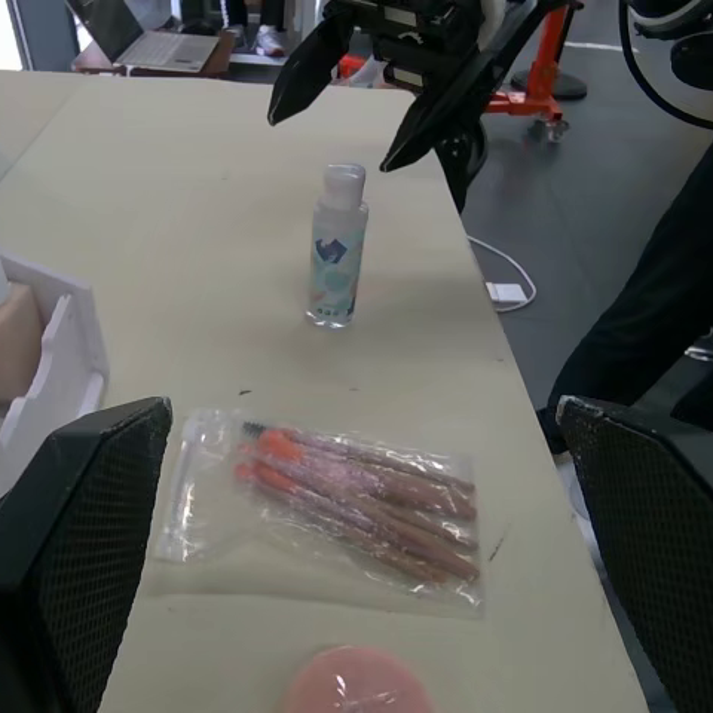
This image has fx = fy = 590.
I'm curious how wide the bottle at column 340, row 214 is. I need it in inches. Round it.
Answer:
1
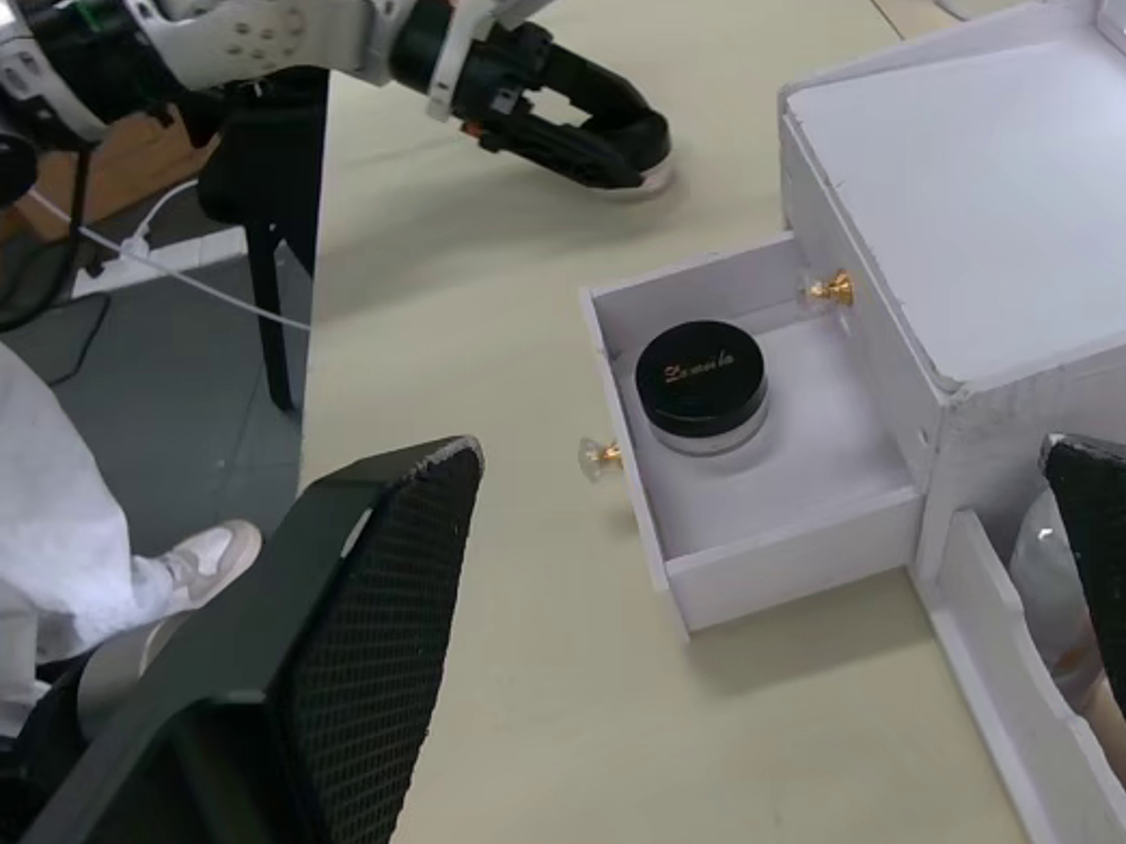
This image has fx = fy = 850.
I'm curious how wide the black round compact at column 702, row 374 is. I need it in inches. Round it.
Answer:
2
